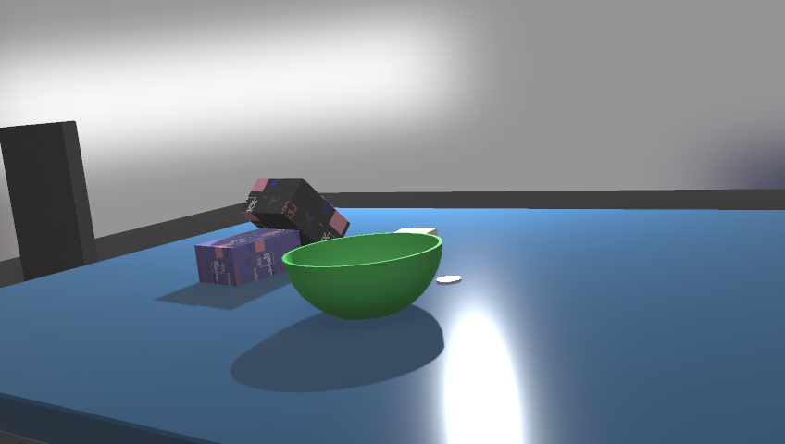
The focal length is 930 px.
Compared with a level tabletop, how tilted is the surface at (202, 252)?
90°
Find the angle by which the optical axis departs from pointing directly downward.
81°
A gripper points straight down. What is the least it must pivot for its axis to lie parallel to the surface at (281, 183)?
44°
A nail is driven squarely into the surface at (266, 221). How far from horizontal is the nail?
46°
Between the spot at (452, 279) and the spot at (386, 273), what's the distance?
14.5 cm
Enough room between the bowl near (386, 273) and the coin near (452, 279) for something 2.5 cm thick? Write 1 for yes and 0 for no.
1
